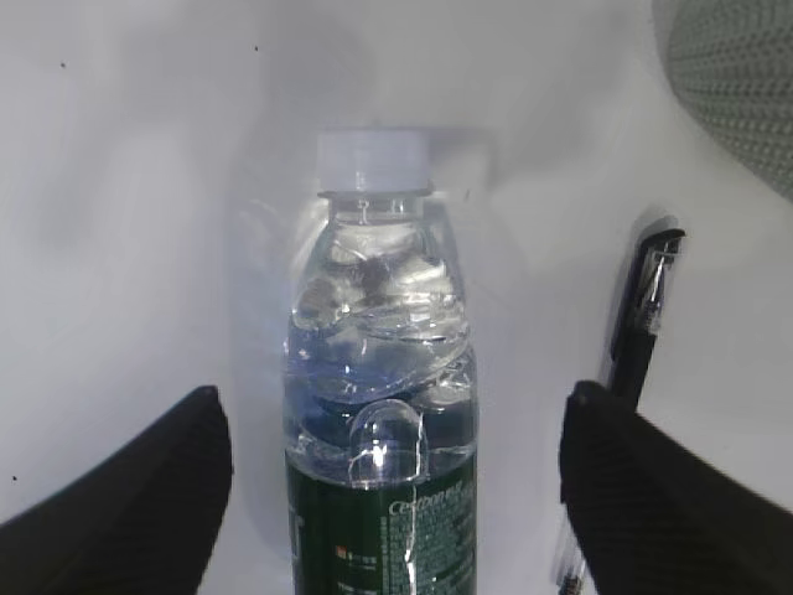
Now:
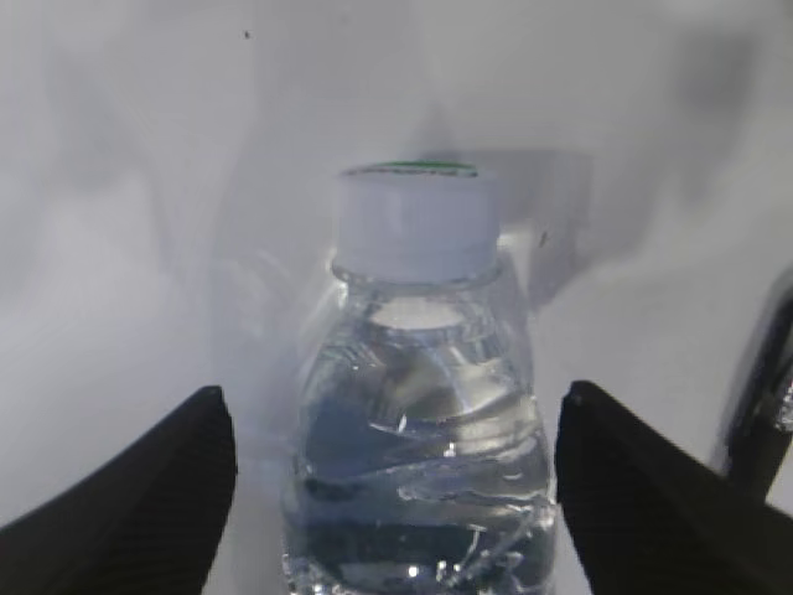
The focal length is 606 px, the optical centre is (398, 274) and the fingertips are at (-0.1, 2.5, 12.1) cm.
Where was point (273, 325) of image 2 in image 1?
[272, 260]
